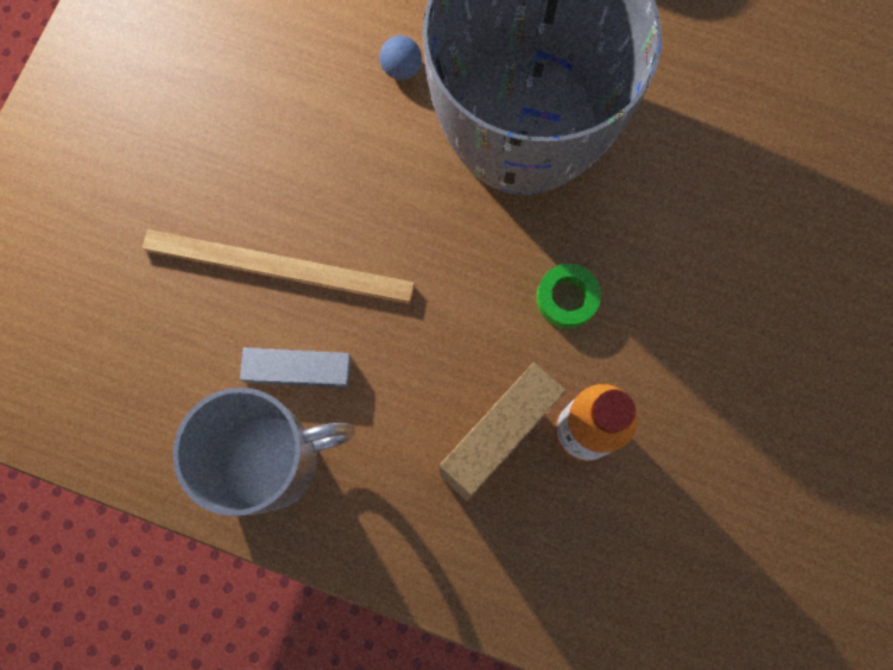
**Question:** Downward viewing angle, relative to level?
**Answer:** ~77 deg

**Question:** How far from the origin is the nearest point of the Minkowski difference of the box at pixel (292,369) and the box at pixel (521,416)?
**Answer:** ~11.1 cm

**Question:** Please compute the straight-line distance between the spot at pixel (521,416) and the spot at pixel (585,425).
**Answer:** ~5.7 cm

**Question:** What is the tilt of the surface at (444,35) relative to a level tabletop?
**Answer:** ~84 deg

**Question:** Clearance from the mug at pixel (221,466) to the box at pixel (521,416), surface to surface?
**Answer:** ~7.4 cm

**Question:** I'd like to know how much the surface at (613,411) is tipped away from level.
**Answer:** ~0 deg

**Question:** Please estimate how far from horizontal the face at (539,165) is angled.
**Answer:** ~86 deg

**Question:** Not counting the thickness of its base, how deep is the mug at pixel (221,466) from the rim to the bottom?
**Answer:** ~10.9 cm

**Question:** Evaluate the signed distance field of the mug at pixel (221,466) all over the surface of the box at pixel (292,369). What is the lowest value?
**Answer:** ~2.5 cm

